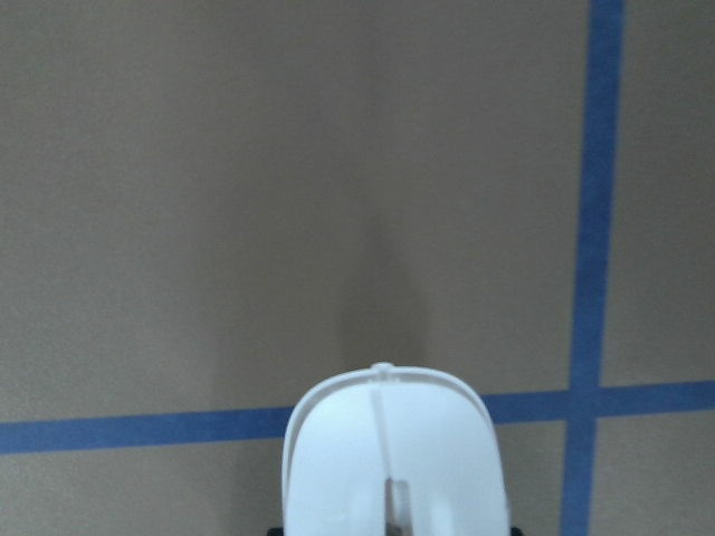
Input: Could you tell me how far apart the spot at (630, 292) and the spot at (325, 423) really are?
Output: 10.5 cm
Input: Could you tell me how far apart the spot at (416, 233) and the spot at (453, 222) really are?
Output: 1.2 cm
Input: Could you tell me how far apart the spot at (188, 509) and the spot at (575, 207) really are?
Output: 15.8 cm
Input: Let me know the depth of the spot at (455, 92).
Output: 15.0 cm
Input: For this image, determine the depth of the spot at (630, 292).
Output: 16.5 cm
